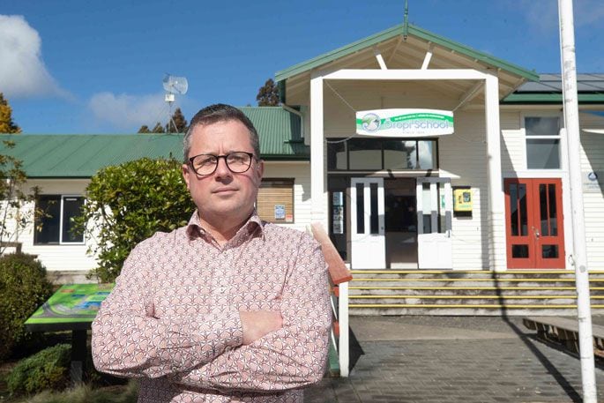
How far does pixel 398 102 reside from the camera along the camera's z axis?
1406 cm

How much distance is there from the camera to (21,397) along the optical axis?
16.0 ft

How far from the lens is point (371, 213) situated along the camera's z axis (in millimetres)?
13828

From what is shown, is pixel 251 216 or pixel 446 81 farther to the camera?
pixel 446 81

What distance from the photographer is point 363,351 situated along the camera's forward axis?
23.9 ft

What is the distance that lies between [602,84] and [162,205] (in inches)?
578

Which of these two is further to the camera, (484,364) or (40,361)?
(484,364)

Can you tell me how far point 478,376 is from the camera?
19.9ft

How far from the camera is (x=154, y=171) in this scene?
561cm

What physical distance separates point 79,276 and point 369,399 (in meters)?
11.5

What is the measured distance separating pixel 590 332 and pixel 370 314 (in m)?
5.59

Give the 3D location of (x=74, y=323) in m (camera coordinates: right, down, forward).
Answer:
(-2.23, 1.19, 4.72)

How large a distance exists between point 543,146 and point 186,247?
14260 mm

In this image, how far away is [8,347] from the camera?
20.2 ft

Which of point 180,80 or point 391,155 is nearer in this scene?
point 391,155

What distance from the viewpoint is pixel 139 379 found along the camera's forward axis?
187cm

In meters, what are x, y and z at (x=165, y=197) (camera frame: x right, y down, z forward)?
(-1.56, -0.04, 5.50)

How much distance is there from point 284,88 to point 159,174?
310 inches

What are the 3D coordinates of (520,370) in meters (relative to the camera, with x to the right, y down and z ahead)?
(2.89, 2.24, 6.36)

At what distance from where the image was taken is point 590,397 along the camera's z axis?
4.83 meters

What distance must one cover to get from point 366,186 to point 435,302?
4379 millimetres

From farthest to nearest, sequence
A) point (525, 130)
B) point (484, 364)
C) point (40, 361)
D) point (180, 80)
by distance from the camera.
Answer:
1. point (180, 80)
2. point (525, 130)
3. point (484, 364)
4. point (40, 361)

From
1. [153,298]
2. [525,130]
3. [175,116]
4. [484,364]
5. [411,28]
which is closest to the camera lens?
[153,298]
